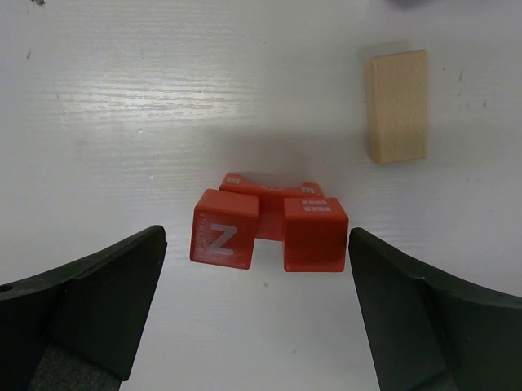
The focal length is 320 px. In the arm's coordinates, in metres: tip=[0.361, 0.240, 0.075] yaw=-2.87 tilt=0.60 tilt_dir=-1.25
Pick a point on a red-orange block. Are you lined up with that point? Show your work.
Red-orange block: pixel (225, 216)
Going straight down, the gripper lands at: (255, 233)
Gap right in the image ≈ -0.014 m
Gap up in the image ≈ 0.009 m
Image right, in the arm's axes = (cos(yaw), sin(yaw)) = (cos(-2.87), sin(-2.87)) = (-0.963, -0.268)
Image up, in the arm's axes = (-sin(yaw), cos(yaw)) = (0.268, -0.963)
Move = gap right × image right + gap up × image up = -0.014 × (-0.963, -0.268) + 0.009 × (0.268, -0.963) = (0.016, -0.005) m
Goal = tip + move = (0.361, 0.240) + (0.016, -0.005) = (0.377, 0.235) m
Distance to move = √(0.016² + (-0.005)²) = 0.017 m
Lined up (within 0.02 m)? 0.017 < 0.02, so yes
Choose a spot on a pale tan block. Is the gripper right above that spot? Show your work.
Pale tan block: pixel (395, 76)
Going straight down, the gripper lands at: (255, 233)
Gap right in the image ≈ 0.072 m
Gap up in the image ≈ 0.073 m
Image right, in the arm's axes = (cos(yaw), sin(yaw)) = (cos(-2.87), sin(-2.87)) = (-0.963, -0.268)
Image up, in the arm's axes = (-sin(yaw), cos(yaw)) = (0.268, -0.963)
Move = gap right × image right + gap up × image up = 0.072 × (-0.963, -0.268) + 0.073 × (0.268, -0.963) = (-0.050, -0.090) m
Goal = tip + move = (0.361, 0.240) + (-0.050, -0.090) = (0.311, 0.150) m
Distance to move = √((-0.050)² + (-0.090)²) = 0.103 m
Lined up (within 0.02 m)? 0.103 ≥ 0.02, so no
